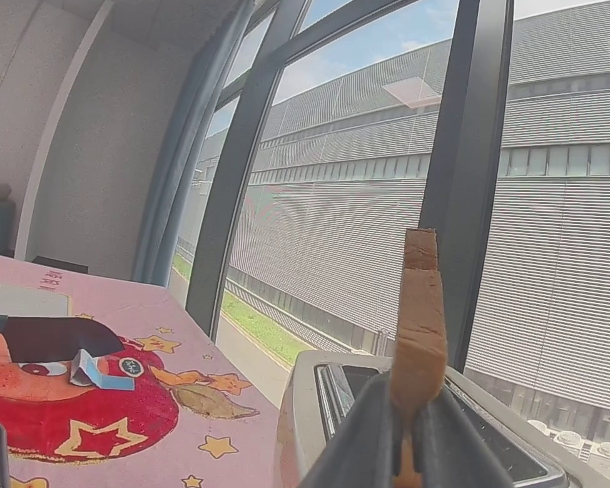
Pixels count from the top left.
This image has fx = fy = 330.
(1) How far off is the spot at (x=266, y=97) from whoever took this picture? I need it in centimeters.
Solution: 172.5 cm
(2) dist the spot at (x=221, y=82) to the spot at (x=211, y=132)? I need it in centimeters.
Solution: 38.1 cm
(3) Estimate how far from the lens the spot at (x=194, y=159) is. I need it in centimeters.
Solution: 228.2 cm
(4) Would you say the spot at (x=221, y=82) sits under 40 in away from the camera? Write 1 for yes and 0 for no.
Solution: 0
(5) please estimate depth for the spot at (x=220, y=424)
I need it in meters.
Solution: 0.378 m
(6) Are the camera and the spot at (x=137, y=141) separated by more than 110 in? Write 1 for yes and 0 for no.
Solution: 1
